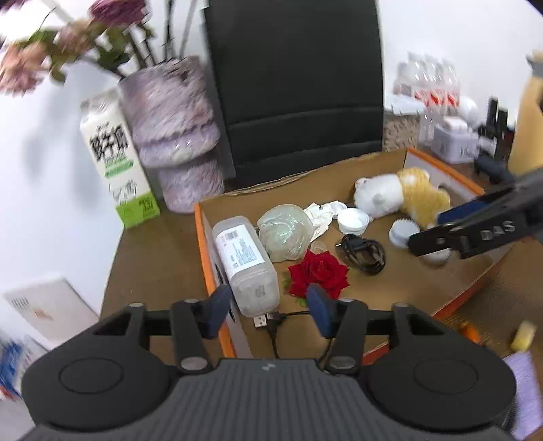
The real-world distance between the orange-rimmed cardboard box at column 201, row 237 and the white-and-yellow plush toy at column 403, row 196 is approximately 10 inches.
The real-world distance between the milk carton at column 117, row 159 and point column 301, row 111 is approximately 11 inches.
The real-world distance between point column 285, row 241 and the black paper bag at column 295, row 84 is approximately 9 inches.
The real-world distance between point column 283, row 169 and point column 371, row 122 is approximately 7 inches.
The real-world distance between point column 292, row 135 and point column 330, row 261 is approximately 8 inches.
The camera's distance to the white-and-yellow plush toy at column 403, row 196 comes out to 12 inches.
